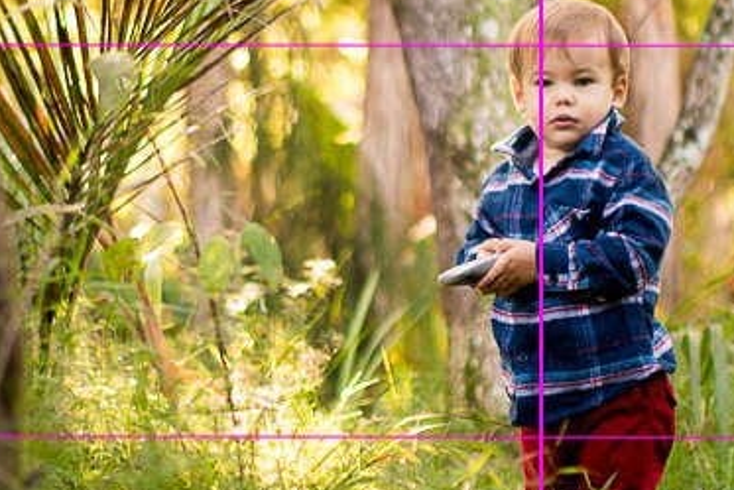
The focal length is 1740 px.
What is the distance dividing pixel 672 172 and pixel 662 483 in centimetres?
65

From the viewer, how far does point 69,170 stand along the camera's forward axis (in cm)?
296

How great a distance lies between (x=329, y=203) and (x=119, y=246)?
2.15m

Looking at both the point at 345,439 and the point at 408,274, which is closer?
the point at 345,439

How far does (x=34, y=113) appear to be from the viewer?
301 cm

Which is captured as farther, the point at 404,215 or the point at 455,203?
the point at 404,215

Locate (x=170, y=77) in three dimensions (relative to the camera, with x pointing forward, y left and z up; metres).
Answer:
(3.01, 0.34, 0.29)

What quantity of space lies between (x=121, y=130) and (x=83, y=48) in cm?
16

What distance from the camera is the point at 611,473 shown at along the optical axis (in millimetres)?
2937

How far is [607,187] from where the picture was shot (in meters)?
2.98

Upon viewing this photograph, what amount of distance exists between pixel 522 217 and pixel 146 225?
113 cm

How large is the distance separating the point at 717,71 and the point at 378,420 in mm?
1032

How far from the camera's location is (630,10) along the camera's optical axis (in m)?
4.88

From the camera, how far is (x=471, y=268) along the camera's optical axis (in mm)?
2709

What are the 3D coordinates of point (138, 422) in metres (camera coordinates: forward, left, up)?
(2.85, 0.38, -0.29)

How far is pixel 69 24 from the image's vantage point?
3.24 meters

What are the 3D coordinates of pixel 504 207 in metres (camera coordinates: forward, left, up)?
(3.18, -0.25, 0.07)

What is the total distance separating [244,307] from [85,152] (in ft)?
2.44

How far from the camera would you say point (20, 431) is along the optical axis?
1.96 m

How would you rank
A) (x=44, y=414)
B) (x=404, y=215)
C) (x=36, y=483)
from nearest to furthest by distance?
(x=36, y=483) → (x=44, y=414) → (x=404, y=215)

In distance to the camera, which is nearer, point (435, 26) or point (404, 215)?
point (435, 26)

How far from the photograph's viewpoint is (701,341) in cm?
455

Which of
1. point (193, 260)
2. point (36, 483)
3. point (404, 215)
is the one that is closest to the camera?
point (36, 483)
